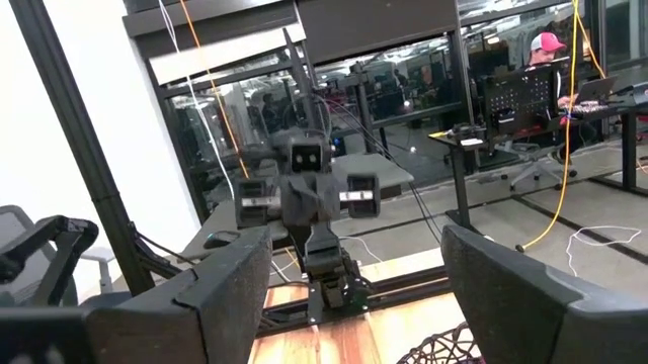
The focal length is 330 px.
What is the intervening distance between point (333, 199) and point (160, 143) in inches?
135.16

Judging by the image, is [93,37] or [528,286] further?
[93,37]

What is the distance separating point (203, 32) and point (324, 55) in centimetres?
125.5

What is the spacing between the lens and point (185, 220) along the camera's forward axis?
11.497 feet

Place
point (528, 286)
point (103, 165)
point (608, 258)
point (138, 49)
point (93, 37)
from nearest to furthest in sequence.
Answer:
point (528, 286)
point (103, 165)
point (608, 258)
point (93, 37)
point (138, 49)

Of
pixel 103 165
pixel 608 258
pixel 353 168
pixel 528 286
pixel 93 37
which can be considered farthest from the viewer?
pixel 93 37

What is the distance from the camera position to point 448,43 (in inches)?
136.87

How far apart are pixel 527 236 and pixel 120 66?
12.189ft

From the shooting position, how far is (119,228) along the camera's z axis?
0.594 meters

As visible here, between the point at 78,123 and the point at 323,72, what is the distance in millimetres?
3178

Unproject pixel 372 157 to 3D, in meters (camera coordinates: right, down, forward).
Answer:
(0.179, -0.106, 1.417)

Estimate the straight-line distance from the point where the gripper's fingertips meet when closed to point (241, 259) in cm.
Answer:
4.4

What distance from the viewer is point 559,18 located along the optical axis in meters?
3.430

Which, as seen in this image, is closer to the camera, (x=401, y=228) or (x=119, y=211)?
(x=119, y=211)

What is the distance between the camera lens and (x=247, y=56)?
3423 millimetres

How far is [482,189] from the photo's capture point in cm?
338.1

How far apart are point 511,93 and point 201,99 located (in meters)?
2.937

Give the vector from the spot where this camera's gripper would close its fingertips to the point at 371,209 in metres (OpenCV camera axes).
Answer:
(0.046, 0.020, 0.347)

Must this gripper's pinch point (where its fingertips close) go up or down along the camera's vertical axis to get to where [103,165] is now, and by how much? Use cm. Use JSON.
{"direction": "up", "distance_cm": 4.8}

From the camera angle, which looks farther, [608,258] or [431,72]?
[431,72]

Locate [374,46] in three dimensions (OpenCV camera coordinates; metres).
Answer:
(0.450, -1.400, 3.372)

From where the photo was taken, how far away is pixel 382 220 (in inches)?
127.41

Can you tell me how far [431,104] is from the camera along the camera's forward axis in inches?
142.11

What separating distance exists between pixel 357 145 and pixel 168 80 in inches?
82.92

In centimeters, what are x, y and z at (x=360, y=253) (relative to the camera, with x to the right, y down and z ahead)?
(25.2, 59.0, 271.3)

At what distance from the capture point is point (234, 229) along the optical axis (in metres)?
1.127

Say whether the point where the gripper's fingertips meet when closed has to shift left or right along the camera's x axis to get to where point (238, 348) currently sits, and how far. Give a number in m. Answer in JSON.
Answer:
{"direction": "left", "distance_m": 0.032}
